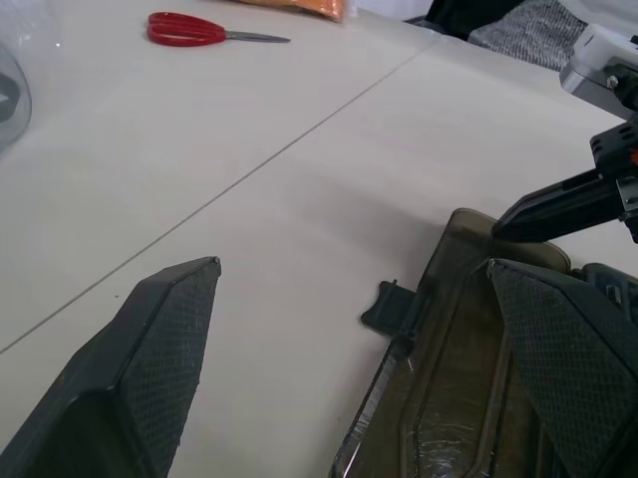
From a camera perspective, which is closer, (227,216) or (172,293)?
(172,293)

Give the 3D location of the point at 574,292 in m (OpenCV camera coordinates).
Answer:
(0.048, 0.010, 0.074)

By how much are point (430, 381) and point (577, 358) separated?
0.120 meters

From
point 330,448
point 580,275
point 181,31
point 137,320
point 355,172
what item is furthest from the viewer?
point 181,31

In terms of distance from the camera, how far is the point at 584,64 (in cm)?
18.1

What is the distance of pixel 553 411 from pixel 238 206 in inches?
8.34

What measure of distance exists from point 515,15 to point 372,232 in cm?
72.9

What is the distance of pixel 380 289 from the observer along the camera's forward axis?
219 mm

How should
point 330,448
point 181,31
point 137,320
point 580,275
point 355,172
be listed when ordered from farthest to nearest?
1. point 181,31
2. point 355,172
3. point 580,275
4. point 330,448
5. point 137,320

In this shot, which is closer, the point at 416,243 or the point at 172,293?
the point at 172,293

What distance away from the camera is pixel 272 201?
10.34 inches

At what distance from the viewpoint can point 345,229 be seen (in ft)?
0.826

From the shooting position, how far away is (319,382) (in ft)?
0.576

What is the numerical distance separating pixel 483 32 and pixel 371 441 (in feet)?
2.673

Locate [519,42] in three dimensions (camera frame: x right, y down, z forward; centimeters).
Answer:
(36.5, -36.2, 71.4)

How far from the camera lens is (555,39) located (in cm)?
71.2

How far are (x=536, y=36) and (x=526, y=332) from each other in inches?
32.51

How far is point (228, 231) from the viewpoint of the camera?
0.776 feet

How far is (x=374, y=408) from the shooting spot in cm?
16.7

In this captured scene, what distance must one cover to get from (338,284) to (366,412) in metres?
0.073

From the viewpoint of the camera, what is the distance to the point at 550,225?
222mm

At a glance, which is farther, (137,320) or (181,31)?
(181,31)

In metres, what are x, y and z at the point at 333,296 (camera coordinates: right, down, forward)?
(0.007, 0.031, 0.212)
